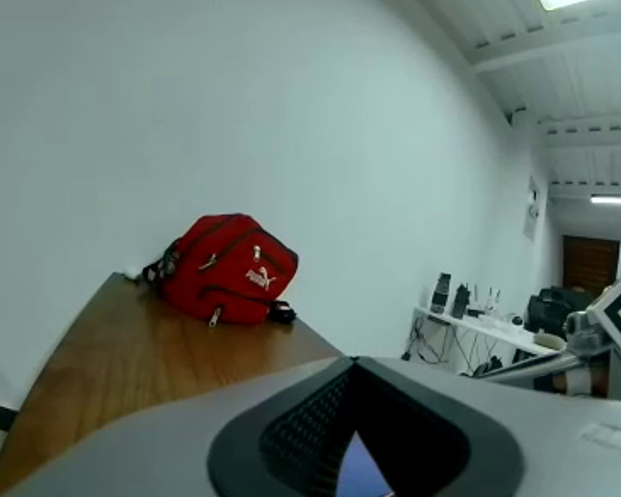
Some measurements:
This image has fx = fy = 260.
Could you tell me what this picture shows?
It shows a room with white walls where a red bag rests on a wooden table, with a gripper in the foreground and a cluttered white desk with cables in the background.
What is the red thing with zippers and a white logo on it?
It is a Puma backpack.
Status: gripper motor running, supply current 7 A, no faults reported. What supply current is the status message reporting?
The reported supply current is 7 A.
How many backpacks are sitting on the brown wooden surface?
There is one backpack on the wooden surface.
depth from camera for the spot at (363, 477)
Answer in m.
0.25
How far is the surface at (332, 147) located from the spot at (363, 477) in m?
1.09
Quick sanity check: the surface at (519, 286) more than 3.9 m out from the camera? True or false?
False
